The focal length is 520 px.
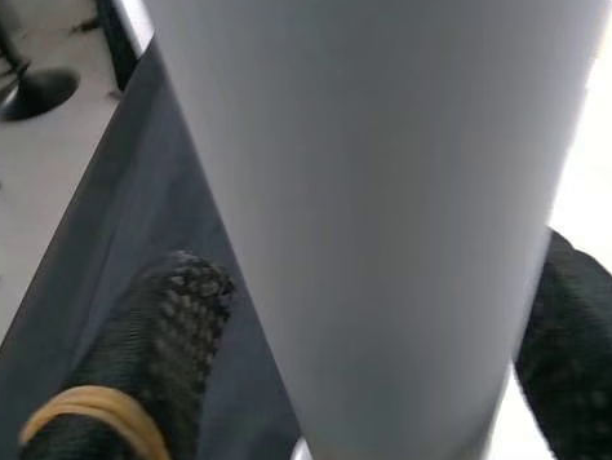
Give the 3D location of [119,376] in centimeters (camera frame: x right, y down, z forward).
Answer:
(-2.4, 1.9, 6.5)

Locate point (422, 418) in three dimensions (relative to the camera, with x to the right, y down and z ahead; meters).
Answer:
(0.016, 0.025, 0.069)

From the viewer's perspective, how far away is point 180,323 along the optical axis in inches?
2.87

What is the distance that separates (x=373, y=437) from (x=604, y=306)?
3.5 cm

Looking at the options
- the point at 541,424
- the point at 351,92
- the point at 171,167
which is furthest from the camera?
the point at 171,167

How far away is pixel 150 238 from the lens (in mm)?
327

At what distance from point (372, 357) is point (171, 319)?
29mm

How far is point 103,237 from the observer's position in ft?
1.07

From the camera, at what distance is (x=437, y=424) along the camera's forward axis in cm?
7.0

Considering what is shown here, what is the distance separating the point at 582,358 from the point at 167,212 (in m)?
0.30

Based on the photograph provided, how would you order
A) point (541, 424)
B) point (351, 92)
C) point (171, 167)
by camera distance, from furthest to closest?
point (171, 167) → point (541, 424) → point (351, 92)

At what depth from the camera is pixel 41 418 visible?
66 millimetres

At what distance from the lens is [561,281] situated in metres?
0.07

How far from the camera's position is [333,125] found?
49 mm

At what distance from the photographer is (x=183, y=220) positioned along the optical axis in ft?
1.10

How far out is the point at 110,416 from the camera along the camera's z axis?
64mm

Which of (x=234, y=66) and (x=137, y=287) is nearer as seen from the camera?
(x=234, y=66)

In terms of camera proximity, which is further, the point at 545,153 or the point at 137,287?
the point at 137,287

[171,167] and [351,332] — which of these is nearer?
[351,332]

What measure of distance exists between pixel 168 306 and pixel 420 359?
35mm

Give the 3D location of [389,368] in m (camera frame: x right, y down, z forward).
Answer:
(0.010, 0.017, 0.062)

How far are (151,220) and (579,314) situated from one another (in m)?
0.30
